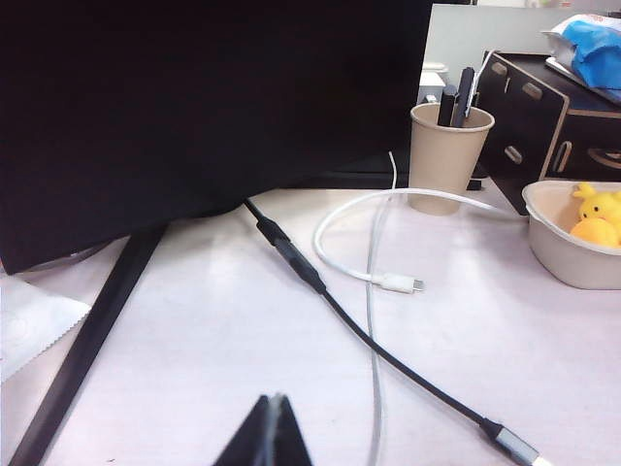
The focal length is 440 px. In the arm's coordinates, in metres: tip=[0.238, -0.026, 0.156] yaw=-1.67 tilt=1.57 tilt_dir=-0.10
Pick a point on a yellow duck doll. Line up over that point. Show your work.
Yellow duck doll: pixel (598, 227)
Going straight down, the gripper lands: below the picture
Gap right in the picture ≈ 0.228 m
Gap up in the picture ≈ 0.243 m
Picture right, in the arm's axes = (cos(yaw), sin(yaw)) = (cos(-1.67), sin(-1.67)) = (-0.099, -0.995)
Picture up, in the arm's axes = (-sin(yaw), cos(yaw)) = (0.995, -0.099)
Move = gap right × picture right + gap up × picture up = 0.228 × (-0.099, -0.995) + 0.243 × (0.995, -0.099) = (0.219, -0.251) m
New position = tip + move = (0.238, -0.026) + (0.219, -0.251) = (0.457, -0.277) m
Length of the move = √(0.219² + (-0.251)²) = 0.333 m
Lined up already (within 0.02 m)? 0.333 ≥ 0.02, so no
